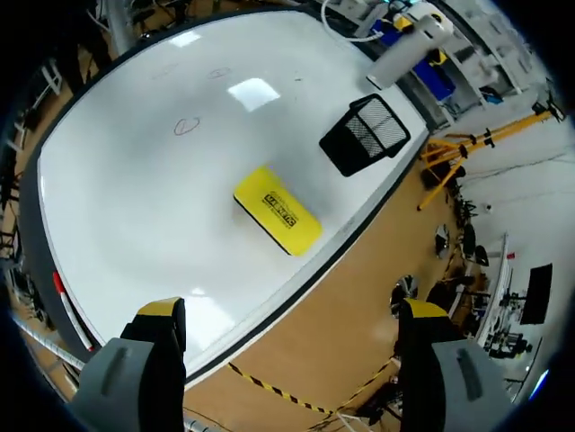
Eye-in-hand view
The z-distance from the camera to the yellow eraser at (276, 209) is 214mm.
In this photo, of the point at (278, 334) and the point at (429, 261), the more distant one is the point at (429, 261).
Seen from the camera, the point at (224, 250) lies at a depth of 216mm.
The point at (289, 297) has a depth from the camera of 238mm.
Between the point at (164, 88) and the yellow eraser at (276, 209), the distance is 287mm.
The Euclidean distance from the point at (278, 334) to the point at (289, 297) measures 934mm.
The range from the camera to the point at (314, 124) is 274mm.
